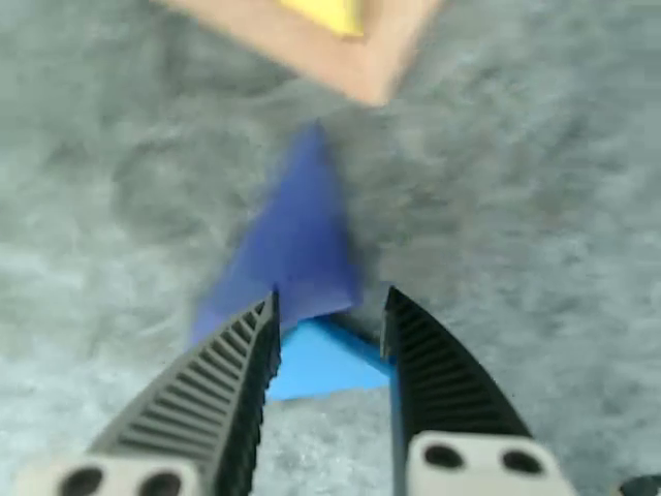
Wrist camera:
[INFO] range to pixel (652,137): 0.110 m
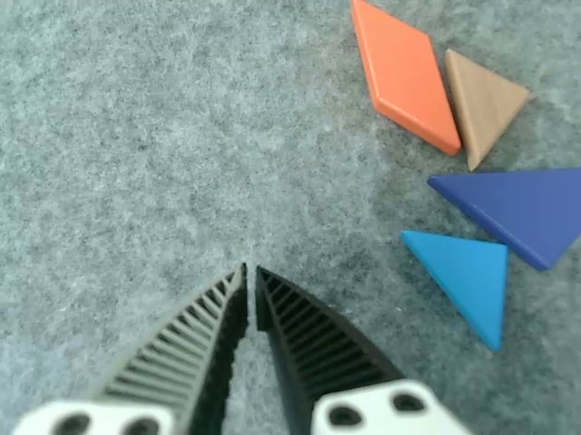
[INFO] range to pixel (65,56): 0.188 m
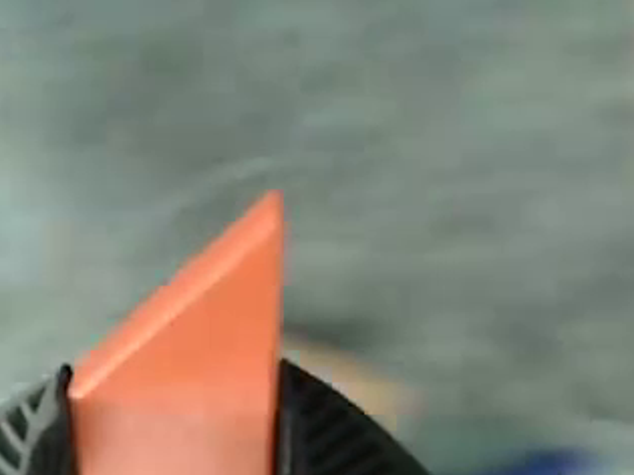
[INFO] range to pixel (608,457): 0.170 m
